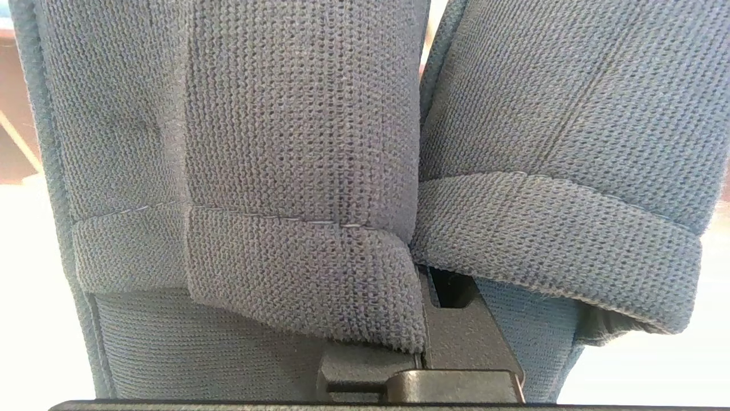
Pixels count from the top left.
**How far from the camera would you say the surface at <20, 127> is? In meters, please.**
Depth: 0.729m.

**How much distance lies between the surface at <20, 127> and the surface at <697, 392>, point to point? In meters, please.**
About 1.462m.

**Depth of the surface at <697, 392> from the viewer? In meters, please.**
I'd estimate 0.736m.

